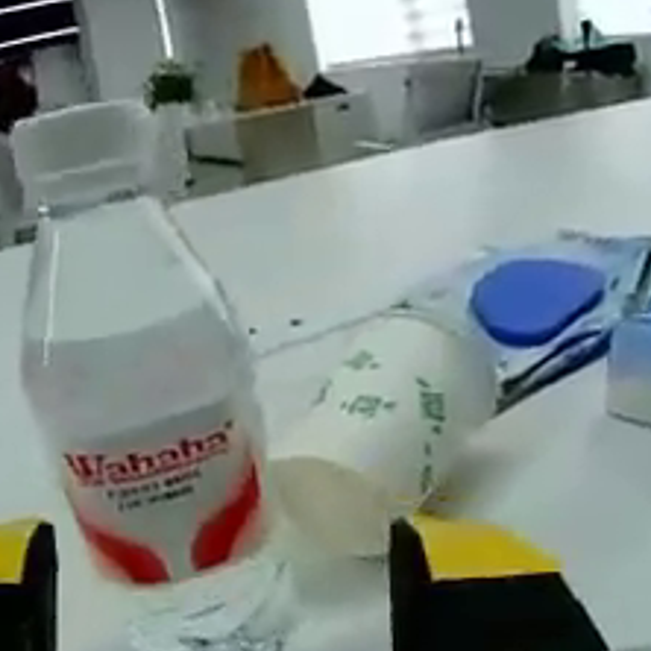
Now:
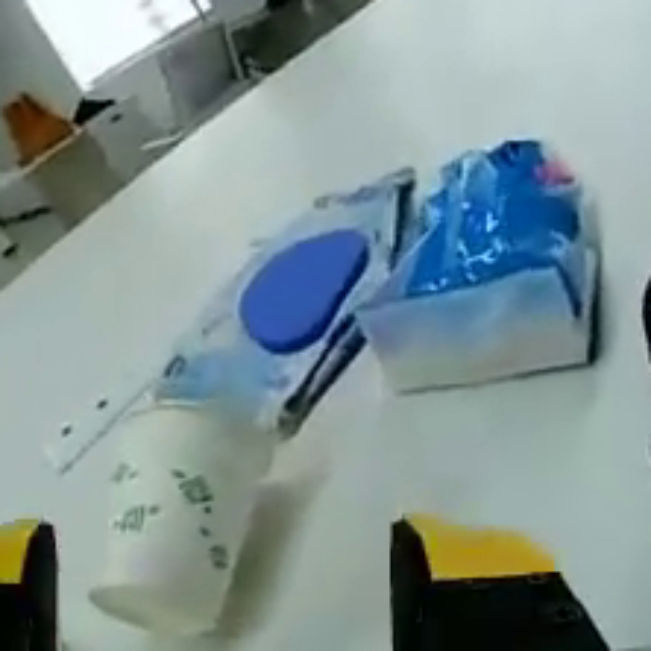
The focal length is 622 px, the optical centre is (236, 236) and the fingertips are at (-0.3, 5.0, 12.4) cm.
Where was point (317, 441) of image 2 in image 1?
[525, 426]
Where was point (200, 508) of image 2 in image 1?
[431, 425]
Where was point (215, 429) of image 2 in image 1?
[461, 361]
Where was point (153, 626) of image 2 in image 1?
[317, 533]
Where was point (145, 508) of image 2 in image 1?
[380, 400]
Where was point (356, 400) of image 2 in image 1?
[571, 405]
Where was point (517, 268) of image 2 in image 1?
out of view
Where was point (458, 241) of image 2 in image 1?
out of view
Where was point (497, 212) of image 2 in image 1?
out of view
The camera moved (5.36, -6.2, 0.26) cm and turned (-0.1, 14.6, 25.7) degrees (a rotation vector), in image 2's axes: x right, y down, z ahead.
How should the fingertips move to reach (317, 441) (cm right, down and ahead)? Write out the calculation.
Same point in image 1: (525, 426)
Lens distortion: significant, but it mostly cancels in the depth
With the camera's turn undone = (525, 426) rotated by (0.1, -14.6, -25.7) degrees = (401, 310)
Shift in y = 310 - 441 = -131 px
Pixels from centre = 310 - 236 = 74 px
Depth = (focal length * move down - pixels from centre * move ahead) / shift = (622 * (-6.2) - 74 * 0.26) / (-131) = (-3856.4 - 19.24) / (-131) = -3875.64 / (-131) = 29.6 cm
Right of the camera ≈ 4.0 cm
Down from the camera ≈ 10.2 cm
From the fingertips = (right, down, depth) - fingertips = (4.0, 10.2, 29.6) - (-0.3, 5.0, 12.4) = (4.3, 5.2, 17.2) cm
Would the fingertips close on that exact spot? no
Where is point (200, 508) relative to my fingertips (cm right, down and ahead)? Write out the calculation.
Same point in image 1: (431, 425)
Lens distortion: too large to triangulate
Depth ≈ 22.3 cm
Right of the camera ≈ -1.4 cm
Down from the camera ≈ 10.5 cm
From the fingertips = (right, down, depth) - fingertips = (-1.4, 10.5, 22.3) - (-0.3, 5.0, 12.4) = (-1.1, 5.5, 9.9) cm
Would the fingertips close on that exact spot? no
